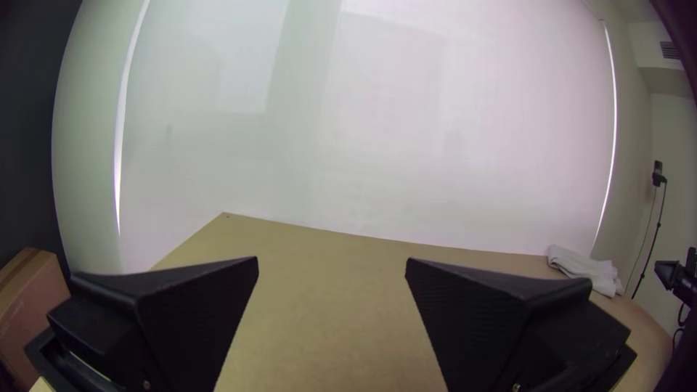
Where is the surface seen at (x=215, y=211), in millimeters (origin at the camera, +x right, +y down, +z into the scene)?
(-288, 31, 569)

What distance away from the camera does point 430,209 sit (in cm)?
58.1

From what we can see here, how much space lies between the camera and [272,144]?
541mm

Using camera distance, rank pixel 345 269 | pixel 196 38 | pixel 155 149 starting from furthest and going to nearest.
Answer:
pixel 155 149, pixel 196 38, pixel 345 269

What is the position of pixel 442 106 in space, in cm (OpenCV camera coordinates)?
(26.1, -22.1, 52.9)

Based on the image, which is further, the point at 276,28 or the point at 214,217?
the point at 214,217

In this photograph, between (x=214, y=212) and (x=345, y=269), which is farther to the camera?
(x=214, y=212)

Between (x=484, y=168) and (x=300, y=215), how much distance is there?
48.1 centimetres

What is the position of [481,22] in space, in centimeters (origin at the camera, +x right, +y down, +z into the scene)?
(41.3, -49.3, 47.2)

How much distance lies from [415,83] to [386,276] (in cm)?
42.6

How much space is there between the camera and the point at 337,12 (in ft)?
1.55

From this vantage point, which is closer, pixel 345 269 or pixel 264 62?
pixel 345 269

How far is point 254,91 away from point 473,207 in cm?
60.9

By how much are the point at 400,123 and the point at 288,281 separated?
40.9 cm

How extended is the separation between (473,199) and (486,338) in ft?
2.04

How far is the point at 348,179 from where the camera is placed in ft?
1.84

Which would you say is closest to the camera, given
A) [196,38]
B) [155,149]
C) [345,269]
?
[345,269]

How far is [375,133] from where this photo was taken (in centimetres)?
54.1

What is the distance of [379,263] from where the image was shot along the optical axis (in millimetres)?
455

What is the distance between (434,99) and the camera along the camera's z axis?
20.71 inches

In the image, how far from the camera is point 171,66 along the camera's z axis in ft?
1.59

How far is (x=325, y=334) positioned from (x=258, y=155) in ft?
1.36

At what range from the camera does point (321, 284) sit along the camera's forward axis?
359 mm
